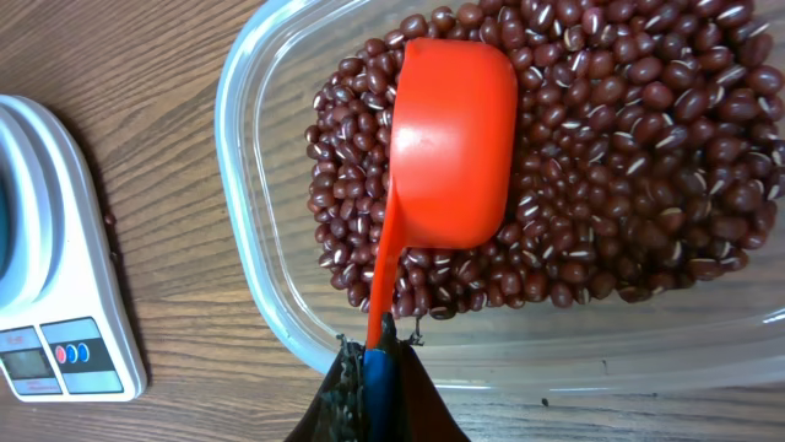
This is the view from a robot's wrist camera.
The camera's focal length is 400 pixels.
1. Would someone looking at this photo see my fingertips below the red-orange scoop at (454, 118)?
Yes.
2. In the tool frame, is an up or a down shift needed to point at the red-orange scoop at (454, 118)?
Shift up.
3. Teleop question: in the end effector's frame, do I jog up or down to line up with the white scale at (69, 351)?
You'd move down.
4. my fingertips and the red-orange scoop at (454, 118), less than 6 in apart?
yes
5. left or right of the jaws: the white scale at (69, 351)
Pretty sure it's left.
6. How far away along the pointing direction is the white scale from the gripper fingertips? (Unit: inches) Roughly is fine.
Roughly 5 in ahead of the tips.
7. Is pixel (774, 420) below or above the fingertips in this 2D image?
In the 2D image, pixel (774, 420) is below the fingertips.
